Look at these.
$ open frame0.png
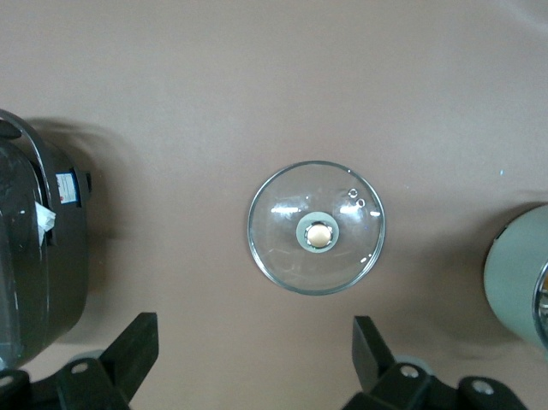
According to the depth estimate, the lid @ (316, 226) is 526 mm from the camera.
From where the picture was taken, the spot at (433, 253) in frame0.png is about 588 mm away.
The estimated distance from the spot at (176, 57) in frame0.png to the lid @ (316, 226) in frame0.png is 369 mm.
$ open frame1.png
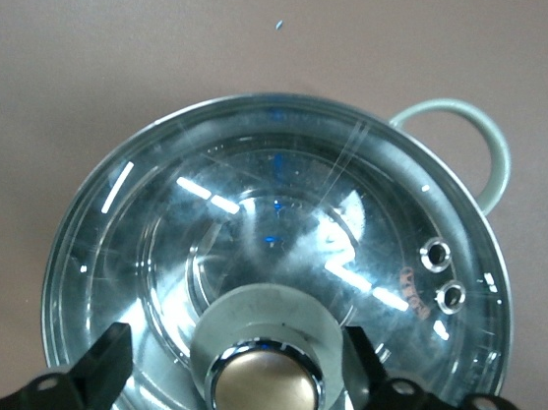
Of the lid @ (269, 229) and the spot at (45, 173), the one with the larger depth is the spot at (45, 173).
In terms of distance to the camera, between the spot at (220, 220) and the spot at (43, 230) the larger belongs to the spot at (43, 230).
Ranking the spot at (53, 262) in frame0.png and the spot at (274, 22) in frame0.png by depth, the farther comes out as the spot at (274, 22) in frame0.png.
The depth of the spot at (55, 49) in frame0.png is 562 mm.
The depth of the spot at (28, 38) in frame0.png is 561 mm.
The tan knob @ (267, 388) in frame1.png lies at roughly 143 mm from the camera.
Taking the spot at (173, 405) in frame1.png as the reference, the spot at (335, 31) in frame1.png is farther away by 90 mm.
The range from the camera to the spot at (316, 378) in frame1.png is 142 mm.
